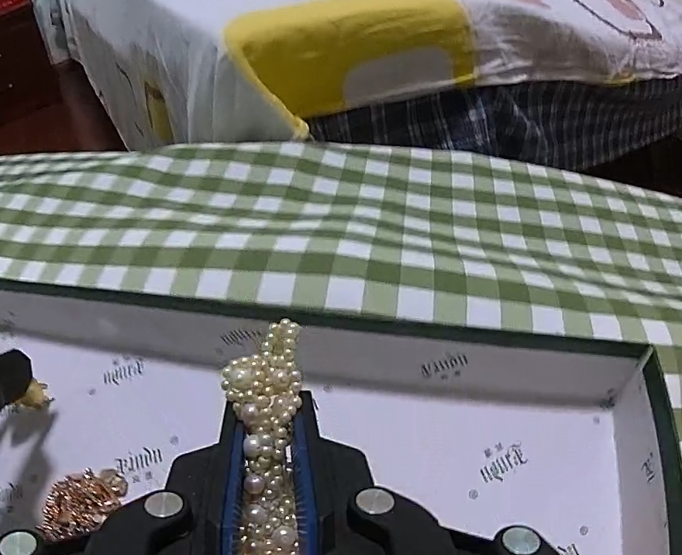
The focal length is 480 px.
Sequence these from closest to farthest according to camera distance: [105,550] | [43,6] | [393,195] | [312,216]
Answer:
[105,550]
[312,216]
[393,195]
[43,6]

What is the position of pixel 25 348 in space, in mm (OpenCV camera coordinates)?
(-146, 32, 184)

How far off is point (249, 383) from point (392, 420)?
0.07 m

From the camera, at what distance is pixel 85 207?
268 millimetres

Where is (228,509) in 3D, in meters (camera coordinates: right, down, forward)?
(-0.019, 0.041, 0.075)

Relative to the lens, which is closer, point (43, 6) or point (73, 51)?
point (73, 51)

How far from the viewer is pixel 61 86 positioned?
1787 mm

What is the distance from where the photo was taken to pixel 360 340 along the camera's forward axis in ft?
0.53

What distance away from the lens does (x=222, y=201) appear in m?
0.28

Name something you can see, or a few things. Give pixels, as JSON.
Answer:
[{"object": "pearl bracelet", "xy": [270, 383]}]

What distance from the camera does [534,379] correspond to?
0.16 meters

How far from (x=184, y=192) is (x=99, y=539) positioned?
253mm

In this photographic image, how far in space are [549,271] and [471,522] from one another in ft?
0.45

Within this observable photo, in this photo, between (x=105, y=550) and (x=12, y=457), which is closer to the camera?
(x=105, y=550)

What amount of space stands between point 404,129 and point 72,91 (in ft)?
6.36

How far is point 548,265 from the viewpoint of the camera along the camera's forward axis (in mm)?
238

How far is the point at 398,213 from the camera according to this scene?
0.902 feet

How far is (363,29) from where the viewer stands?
332mm
